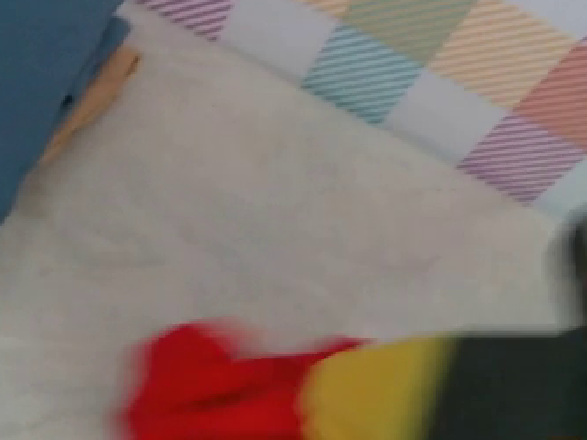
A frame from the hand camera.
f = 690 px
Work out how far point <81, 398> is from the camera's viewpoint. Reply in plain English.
Point <81, 398> sits 16.4 in from the camera.
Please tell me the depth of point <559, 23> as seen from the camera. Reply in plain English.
The photo places point <559, 23> at a depth of 21.8 in.
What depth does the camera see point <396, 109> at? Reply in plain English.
The range from the camera to point <396, 109> is 25.6 in.
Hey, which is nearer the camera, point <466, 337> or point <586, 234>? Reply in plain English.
Between point <466, 337> and point <586, 234>, the one that comes first in depth is point <466, 337>.
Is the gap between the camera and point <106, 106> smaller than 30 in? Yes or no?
yes
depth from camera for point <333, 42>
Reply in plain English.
Seen from the camera, point <333, 42> lies at a depth of 24.0 in.
